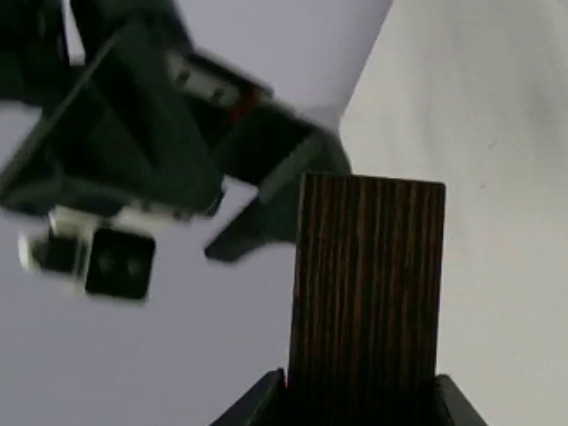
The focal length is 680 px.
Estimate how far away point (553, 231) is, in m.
0.508
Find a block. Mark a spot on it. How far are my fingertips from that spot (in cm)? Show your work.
Where the fingertips would meet: at (358, 388), depth ≈ 14.9 cm
Block: at (366, 321), depth ≈ 13.8 cm
Forward = object depth - fingertip depth = 13.8 - 14.9 = -1.1 cm
Right of the fingertips ≈ 0.2 cm
Down from the fingertips ≈ -1.5 cm
Straight-line distance = sqrt(forward^2 + right^2 + down^2) = sqrt((-1.1)^2 + 0.2^2 + (-1.5)^2) = 1.9 cm
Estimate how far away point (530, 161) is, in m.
0.528
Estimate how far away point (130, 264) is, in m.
0.374
